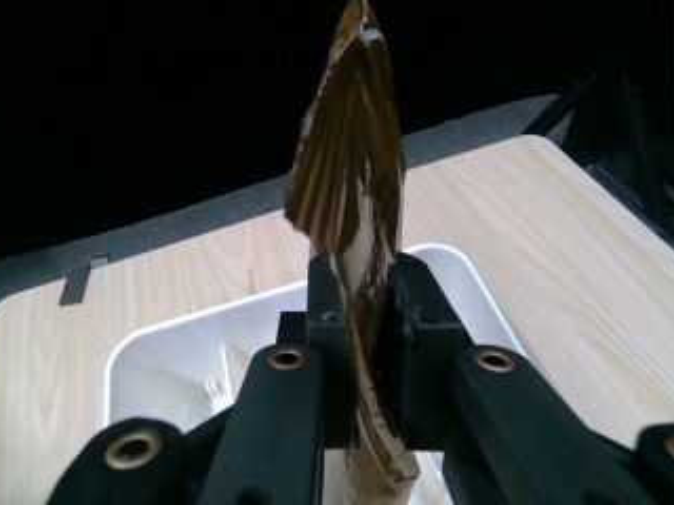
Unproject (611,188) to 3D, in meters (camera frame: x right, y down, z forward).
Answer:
(0.783, -0.183, 1.333)

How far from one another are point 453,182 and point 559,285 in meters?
0.148

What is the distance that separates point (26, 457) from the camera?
1.101 feet

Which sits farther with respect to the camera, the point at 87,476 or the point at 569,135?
the point at 569,135

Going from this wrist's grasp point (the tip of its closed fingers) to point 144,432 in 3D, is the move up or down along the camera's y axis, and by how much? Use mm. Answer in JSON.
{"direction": "down", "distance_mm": 16}

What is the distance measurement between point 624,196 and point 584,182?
1021 mm

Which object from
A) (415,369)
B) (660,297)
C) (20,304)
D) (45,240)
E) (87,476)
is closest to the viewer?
(87,476)

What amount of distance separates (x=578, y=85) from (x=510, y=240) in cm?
97.0

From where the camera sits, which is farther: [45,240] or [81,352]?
[45,240]

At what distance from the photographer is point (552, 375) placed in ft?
1.108

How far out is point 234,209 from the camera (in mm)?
1391

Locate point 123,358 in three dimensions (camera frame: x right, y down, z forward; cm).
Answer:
(-13.4, 6.7, 28.0)

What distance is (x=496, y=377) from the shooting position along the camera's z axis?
0.067 meters

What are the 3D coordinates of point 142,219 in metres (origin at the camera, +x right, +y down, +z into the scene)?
(-0.522, -0.087, 1.204)

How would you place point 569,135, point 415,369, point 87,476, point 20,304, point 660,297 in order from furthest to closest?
point 569,135, point 20,304, point 660,297, point 415,369, point 87,476

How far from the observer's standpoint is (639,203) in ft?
4.162

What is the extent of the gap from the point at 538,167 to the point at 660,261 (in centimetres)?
14.4

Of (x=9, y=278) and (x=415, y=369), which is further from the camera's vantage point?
(x=9, y=278)

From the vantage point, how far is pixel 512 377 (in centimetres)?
6.7

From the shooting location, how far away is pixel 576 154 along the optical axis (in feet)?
4.297

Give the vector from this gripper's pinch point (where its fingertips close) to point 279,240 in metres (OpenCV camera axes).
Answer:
(-0.061, -0.018, 0.337)

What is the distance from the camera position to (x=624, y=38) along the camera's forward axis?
104.4 cm

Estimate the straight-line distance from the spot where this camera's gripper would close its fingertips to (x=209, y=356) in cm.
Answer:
23.8

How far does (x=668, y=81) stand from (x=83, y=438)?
134.0 centimetres

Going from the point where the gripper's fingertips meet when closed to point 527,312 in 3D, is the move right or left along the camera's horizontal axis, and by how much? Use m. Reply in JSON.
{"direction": "right", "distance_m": 0.148}

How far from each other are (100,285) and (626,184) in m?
1.364

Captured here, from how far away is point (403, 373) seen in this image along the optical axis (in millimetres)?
77
